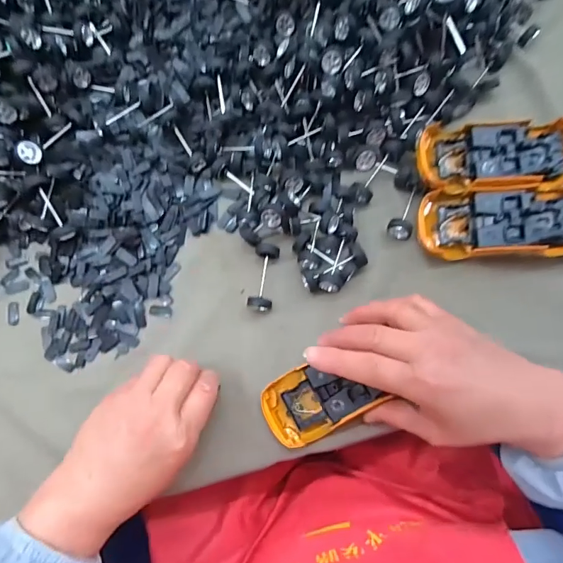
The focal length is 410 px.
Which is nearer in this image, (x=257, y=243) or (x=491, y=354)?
(x=491, y=354)

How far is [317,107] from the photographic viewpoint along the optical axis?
0.343 meters

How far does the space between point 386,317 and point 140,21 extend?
0.345 m

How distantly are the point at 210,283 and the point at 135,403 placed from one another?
119mm

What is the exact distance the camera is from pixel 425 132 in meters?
0.336

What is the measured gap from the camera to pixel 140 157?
0.373 m

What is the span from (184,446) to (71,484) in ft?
0.240

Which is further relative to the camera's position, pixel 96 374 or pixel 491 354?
pixel 96 374

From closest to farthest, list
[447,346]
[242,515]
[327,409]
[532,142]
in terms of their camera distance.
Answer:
[447,346] → [327,409] → [532,142] → [242,515]

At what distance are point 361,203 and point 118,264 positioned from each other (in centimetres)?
21.3

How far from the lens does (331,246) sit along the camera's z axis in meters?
0.343

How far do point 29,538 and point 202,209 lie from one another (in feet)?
0.849

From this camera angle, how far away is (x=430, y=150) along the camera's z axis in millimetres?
343

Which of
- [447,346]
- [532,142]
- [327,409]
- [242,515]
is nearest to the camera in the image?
[447,346]

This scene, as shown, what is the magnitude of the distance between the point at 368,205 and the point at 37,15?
0.331 m

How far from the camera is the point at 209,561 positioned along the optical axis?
384 millimetres

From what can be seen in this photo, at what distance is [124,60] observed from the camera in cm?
38.4

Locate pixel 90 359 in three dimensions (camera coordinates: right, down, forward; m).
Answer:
(-0.157, 0.065, 0.340)

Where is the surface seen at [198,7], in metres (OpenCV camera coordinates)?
(-0.072, -0.241, 0.376)

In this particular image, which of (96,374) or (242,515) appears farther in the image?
(242,515)

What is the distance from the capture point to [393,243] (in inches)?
13.52

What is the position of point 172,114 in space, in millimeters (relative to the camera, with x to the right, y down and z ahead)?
(-95, -145, 369)

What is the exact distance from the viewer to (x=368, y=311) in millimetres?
293
